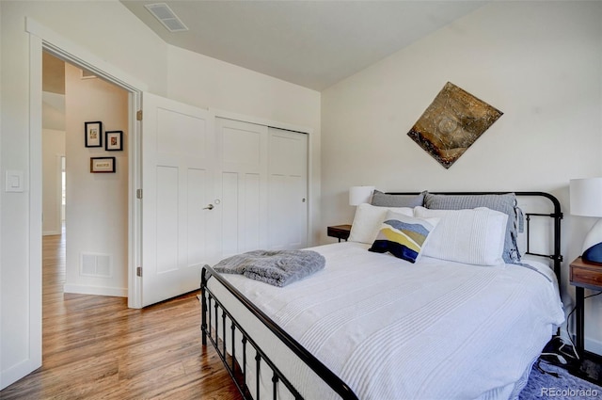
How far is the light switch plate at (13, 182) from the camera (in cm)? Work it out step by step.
Opposite edges: (14, 170), (14, 192)
Physical size ≈ 12.4 cm
Size in the image = 192 − 170 = 22 px
Focal length ≈ 260 px
Depth = focal length × physical size / size in the image = 260 × 12.4 / 22 = 146.5 cm
